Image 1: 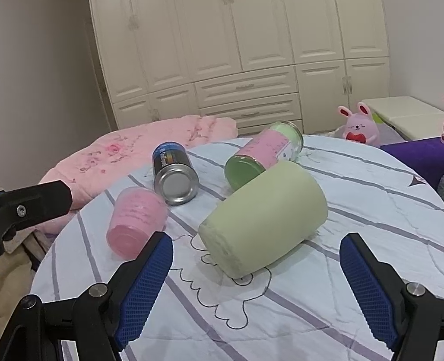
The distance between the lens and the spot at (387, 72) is 166 cm.
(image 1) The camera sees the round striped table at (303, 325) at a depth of 17 cm.
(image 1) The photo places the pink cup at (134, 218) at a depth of 27 cm.
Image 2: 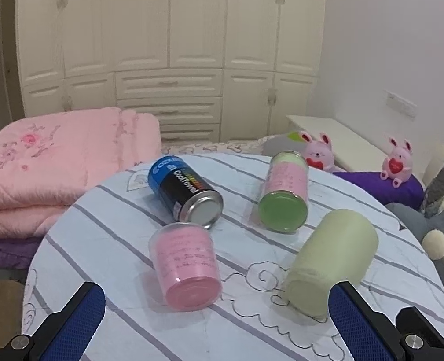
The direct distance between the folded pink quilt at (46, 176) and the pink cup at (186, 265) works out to 75 cm.
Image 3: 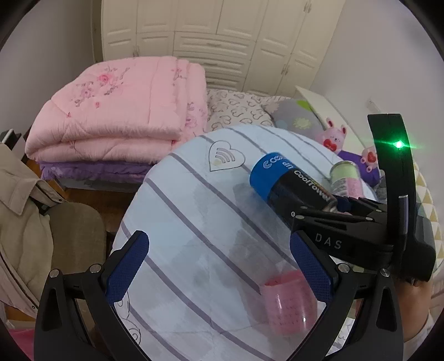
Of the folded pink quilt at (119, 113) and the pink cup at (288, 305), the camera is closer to the pink cup.
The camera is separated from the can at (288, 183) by 17 cm.
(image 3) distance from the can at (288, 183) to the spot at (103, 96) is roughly 80 cm
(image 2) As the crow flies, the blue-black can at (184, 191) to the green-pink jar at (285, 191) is 12 cm.
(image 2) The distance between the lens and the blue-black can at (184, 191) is 32 cm.
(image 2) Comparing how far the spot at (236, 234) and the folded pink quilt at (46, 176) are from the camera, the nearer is the spot at (236, 234).
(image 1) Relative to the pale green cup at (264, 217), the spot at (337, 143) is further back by 22 cm.
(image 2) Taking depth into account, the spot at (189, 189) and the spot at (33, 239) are 76 cm apart.
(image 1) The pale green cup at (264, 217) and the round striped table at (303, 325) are 9 cm apart.
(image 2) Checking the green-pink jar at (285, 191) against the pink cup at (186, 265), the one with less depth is the pink cup.
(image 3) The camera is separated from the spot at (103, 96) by 56 cm.
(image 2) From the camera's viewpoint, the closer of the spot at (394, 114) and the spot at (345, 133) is the spot at (394, 114).
